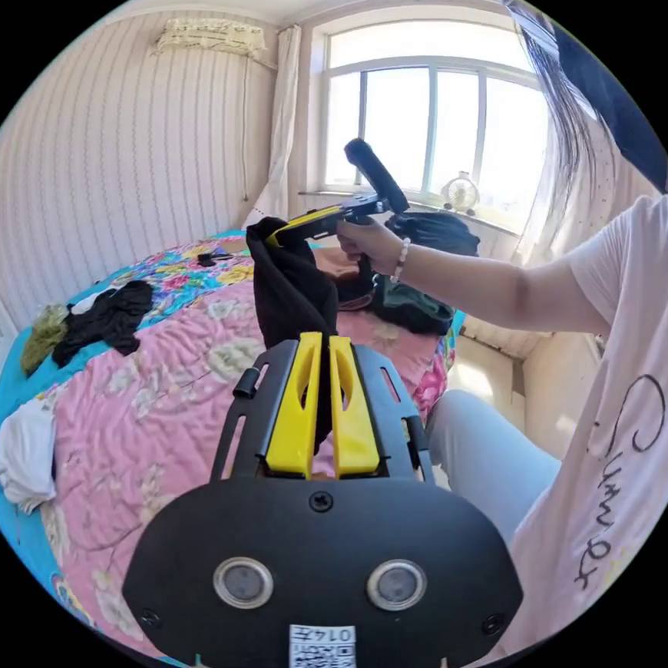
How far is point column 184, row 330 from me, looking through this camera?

62.0 centimeters.

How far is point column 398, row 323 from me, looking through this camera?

70.3 centimeters.

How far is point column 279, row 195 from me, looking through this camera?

182.0 centimeters.

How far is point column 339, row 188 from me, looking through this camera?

178.3 centimeters.

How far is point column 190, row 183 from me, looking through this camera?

129.6 centimeters.

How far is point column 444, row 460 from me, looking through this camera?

39.5 centimeters.

